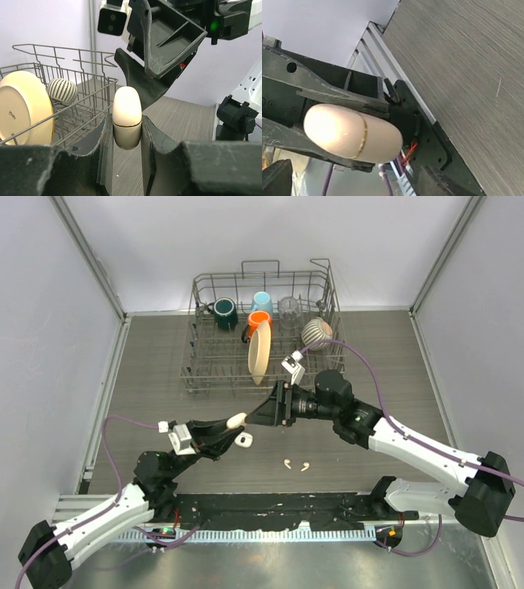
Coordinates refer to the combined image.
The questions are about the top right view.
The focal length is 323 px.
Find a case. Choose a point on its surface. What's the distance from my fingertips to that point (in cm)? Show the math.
Where the fingertips would meet: pixel (354, 170), depth ~ 14.9 cm
Case: pixel (351, 134), depth ~ 15.0 cm
Forward = object depth - fingertip depth = 15.0 - 14.9 = 0.1 cm
Right of the fingertips ~ -0.1 cm
Down from the fingertips ~ -1.6 cm
Straight-line distance = sqrt(forward**2 + right**2 + down**2) = sqrt(0.1**2 + (-0.1)**2 + (-1.6)**2) = 1.6 cm
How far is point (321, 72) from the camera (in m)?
0.236
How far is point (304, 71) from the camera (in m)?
0.208
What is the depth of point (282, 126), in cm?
21.6
